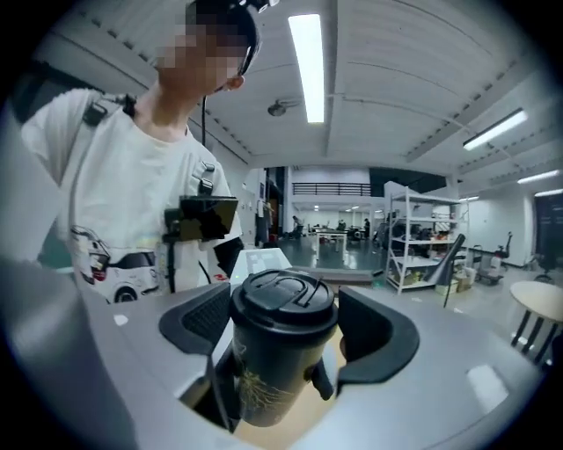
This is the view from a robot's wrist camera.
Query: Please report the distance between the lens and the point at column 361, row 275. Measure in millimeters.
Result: About 2473 mm
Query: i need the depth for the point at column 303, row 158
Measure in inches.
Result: About 111.7 in
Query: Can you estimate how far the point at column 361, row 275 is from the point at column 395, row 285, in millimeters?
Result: About 707 mm
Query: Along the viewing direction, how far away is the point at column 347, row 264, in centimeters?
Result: About 321.2 cm
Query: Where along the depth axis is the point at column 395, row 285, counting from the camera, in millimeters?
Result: About 2000 mm
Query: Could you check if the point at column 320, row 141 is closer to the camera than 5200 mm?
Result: Yes
